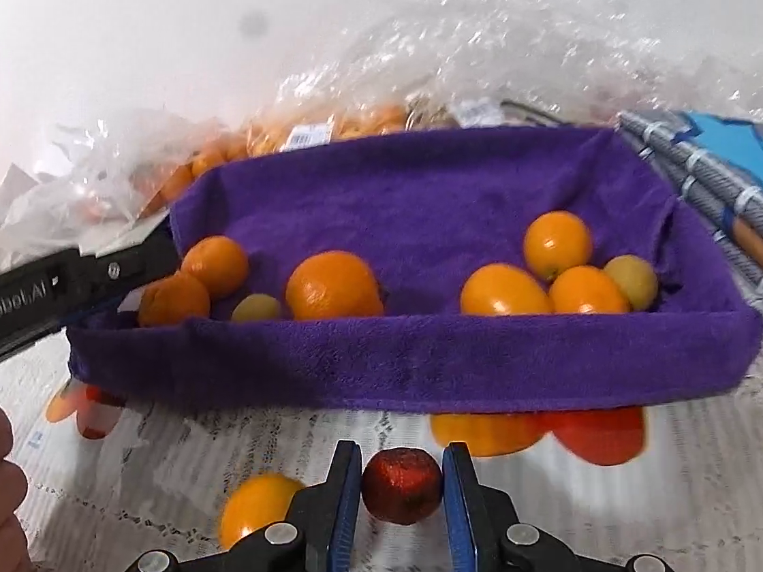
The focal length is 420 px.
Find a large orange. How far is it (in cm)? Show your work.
Pixel: (334, 282)
Edges: (286, 287), (376, 282)
Size in the image = sqrt((376 - 286)^2 + (287 - 282)^2) = 90 px
Physical size ≈ 3.6 cm
Distance = focal length * physical size / size in the image = 420 * 3.6 / 90 = 16.8 cm
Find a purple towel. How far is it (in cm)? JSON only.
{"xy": [437, 205], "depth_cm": 26.0}
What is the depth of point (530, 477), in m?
0.134
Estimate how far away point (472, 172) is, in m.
0.282
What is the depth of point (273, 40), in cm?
36.5
